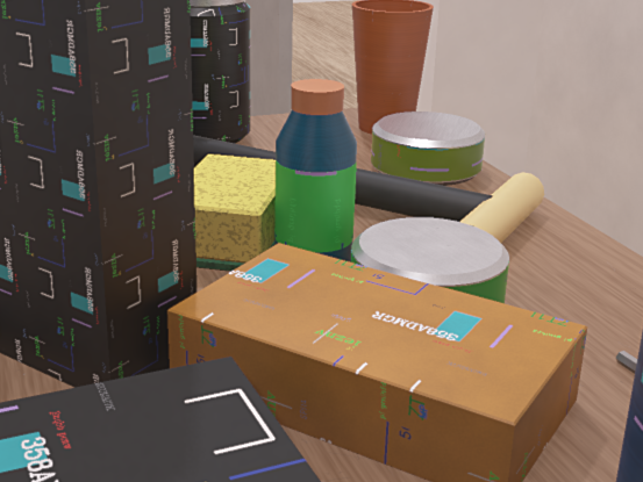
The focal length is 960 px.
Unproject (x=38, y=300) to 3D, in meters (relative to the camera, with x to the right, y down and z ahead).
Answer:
(-0.129, 0.027, 0.437)

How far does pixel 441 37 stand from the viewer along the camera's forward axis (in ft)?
5.193

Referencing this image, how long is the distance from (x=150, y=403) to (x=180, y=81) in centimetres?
14.1

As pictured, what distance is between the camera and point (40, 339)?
446mm

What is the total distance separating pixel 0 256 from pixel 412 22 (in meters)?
0.441

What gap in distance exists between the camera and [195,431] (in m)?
0.352

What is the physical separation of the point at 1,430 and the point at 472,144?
0.445 m

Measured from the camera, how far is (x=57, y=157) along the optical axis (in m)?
0.397

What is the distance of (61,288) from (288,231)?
16.6 cm

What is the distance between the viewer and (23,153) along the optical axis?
16.12 inches

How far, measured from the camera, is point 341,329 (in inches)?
16.57

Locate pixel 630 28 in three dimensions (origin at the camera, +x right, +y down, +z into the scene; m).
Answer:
(0.267, -0.183, 0.832)

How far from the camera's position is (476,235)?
0.535m

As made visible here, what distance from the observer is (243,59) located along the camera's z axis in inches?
30.11

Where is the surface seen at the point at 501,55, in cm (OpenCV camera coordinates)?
(30.6, -31.7, 163.7)

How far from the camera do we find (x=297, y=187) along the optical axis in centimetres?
54.3
